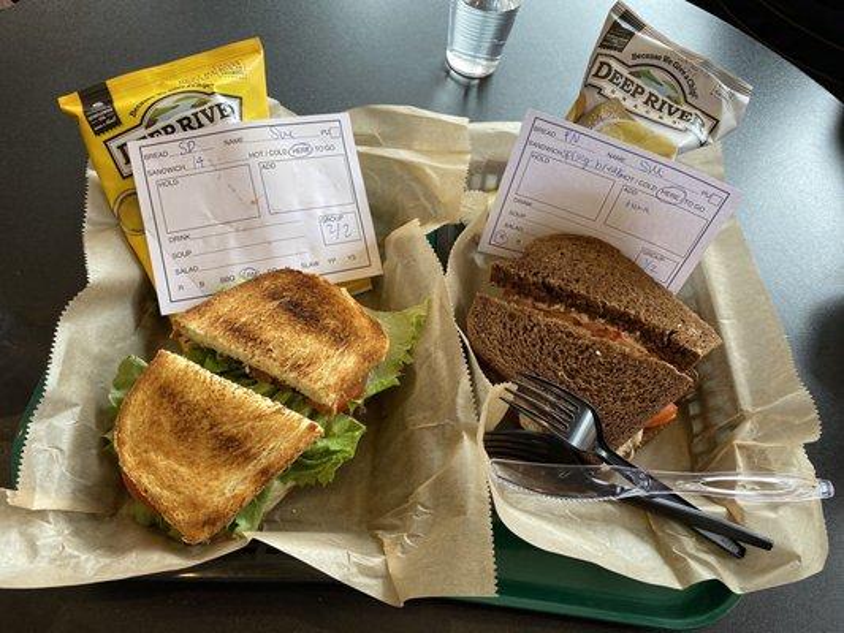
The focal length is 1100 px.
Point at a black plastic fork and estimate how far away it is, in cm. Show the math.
Position in the image: (597, 486)
Edges: (486, 435), (759, 543)
Span in the image = sqrt((759 - 486)^2 + (543 - 435)^2) = 294 px
True span: about 17.0 cm
Depth = focal length * true span / span in the image = 1100 * 17.0 / 294 = 63.6 cm
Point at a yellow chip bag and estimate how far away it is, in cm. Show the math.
Position in the image: (163, 114)
Edges: (94, 165), (258, 45)
Span in the image = sqrt((258 - 94)^2 + (165 - 45)^2) = 203 px
True span: about 12.9 cm
Depth = focal length * true span / span in the image = 1100 * 12.9 / 203 = 69.9 cm
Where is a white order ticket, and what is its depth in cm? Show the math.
Position in the image: (607, 200)
Edges: (505, 178), (721, 225)
Span in the image = sqrt((721 - 505)^2 + (225 - 178)^2) = 221 px
True span: about 13.8 cm
Depth = focal length * true span / span in the image = 1100 * 13.8 / 221 = 68.7 cm
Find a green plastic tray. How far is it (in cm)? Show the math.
Position in the image: (556, 581)
Edges: (18, 435), (714, 619)
Span in the image = sqrt((714 - 18)^2 + (619 - 435)^2) = 720 px
True span: about 39.6 cm
Depth = focal length * true span / span in the image = 1100 * 39.6 / 720 = 60.5 cm
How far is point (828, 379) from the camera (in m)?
0.740
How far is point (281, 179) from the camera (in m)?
0.704
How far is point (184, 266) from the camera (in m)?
0.689
